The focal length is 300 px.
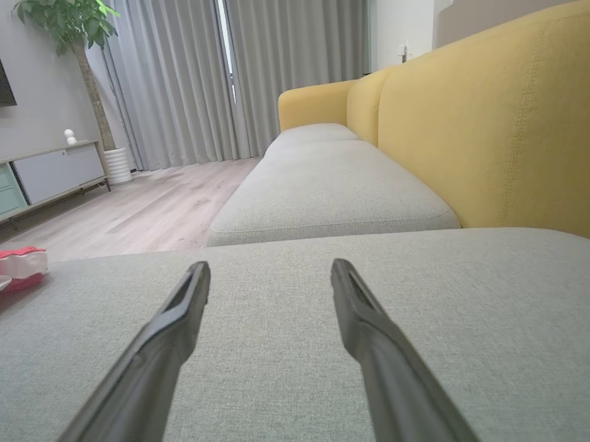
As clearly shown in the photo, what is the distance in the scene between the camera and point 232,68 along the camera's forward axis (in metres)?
3.44

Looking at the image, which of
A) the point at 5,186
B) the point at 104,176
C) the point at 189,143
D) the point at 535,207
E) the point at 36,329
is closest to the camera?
the point at 36,329

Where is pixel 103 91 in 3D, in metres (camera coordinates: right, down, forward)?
(-2.188, -1.495, 3.363)

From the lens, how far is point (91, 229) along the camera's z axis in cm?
183.6

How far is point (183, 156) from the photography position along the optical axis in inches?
148.41

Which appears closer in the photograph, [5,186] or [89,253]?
[89,253]

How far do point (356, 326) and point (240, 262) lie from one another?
0.34 meters

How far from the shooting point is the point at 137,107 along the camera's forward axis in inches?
141.15

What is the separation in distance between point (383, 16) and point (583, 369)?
118.08 inches

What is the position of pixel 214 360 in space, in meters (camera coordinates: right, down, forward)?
(-0.068, 0.118, 0.243)

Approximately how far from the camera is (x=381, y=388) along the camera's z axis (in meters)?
0.07

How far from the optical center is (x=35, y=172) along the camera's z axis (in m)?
2.03

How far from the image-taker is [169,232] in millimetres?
1657

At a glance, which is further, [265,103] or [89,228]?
[265,103]

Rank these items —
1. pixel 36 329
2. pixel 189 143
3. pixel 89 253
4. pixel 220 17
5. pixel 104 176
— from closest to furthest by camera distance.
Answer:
pixel 36 329 < pixel 89 253 < pixel 104 176 < pixel 220 17 < pixel 189 143

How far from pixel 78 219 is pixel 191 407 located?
2410mm

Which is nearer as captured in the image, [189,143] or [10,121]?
[10,121]

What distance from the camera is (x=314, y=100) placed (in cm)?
270.5

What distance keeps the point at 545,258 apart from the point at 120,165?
3507 mm

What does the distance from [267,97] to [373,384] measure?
148.17 inches

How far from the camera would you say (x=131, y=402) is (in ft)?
0.18

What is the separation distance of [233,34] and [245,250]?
3570mm

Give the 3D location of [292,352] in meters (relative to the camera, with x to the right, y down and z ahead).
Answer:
(-0.002, 0.110, 0.247)
